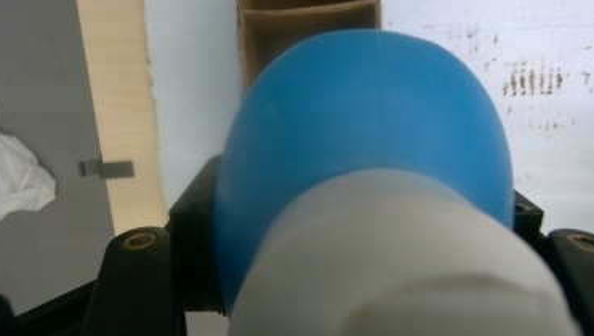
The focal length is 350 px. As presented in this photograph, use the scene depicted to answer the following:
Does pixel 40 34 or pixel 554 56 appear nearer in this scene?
pixel 554 56

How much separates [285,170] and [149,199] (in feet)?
1.42

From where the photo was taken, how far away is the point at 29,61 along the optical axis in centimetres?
112.3

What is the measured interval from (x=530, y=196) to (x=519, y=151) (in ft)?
0.21

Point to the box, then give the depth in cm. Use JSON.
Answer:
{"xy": [309, 10], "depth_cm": 24.0}

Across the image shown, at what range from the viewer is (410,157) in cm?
7.7

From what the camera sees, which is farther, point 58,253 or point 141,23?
point 58,253

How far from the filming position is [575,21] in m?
0.39

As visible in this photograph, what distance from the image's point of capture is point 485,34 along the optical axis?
1.295 ft

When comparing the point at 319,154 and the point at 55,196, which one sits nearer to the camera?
the point at 319,154

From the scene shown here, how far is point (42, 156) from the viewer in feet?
3.85

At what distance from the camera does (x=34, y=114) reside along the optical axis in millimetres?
1154

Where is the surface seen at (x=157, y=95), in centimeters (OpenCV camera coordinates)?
(-16.8, -8.8, 42.3)

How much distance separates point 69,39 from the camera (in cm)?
110.9

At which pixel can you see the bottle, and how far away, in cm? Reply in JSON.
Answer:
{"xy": [365, 124], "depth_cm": 7.9}

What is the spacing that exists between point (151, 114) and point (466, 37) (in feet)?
1.28

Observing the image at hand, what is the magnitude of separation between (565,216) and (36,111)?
1.42 metres

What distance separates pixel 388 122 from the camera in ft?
0.26

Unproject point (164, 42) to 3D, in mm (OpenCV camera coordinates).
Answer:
(-156, -148, 408)

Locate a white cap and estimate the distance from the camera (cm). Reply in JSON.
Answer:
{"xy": [397, 277], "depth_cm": 5.2}
